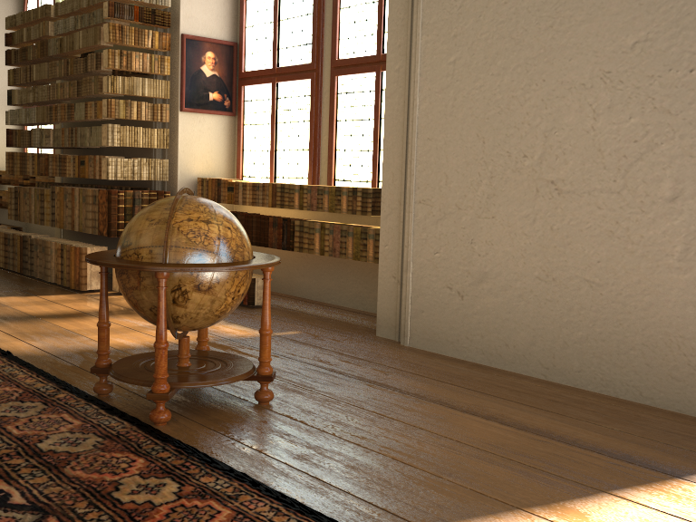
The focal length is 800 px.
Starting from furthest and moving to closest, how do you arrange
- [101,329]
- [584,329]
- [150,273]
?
[584,329]
[101,329]
[150,273]

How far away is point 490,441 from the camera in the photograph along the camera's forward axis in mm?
4816

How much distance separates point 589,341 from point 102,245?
324 inches

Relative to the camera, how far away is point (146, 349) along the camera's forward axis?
6989 millimetres

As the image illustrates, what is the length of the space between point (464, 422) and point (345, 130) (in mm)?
5026

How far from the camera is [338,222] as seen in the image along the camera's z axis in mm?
9613

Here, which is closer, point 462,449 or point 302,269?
point 462,449

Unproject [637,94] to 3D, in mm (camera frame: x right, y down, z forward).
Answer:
(2051, -1178, 5679)

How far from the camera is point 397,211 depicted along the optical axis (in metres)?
7.62

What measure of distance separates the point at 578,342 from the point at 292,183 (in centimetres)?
504

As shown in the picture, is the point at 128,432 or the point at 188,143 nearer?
the point at 128,432

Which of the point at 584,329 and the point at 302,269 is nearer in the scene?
the point at 584,329

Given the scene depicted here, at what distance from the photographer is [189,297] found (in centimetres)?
500

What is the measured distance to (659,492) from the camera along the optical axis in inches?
162

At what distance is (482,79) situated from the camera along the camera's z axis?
6684mm

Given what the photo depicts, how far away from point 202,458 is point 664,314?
10.9ft

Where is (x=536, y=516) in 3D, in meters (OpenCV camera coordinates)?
(0.88, 1.19, 3.77)

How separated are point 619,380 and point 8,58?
1041cm

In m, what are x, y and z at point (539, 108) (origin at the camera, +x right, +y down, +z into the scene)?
(1.50, -1.20, 6.29)

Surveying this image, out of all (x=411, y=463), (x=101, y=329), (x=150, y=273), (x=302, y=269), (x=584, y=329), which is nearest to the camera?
(x=411, y=463)

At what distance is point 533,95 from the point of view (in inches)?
249

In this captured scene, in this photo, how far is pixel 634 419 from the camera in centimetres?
538

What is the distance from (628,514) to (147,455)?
2.46 m
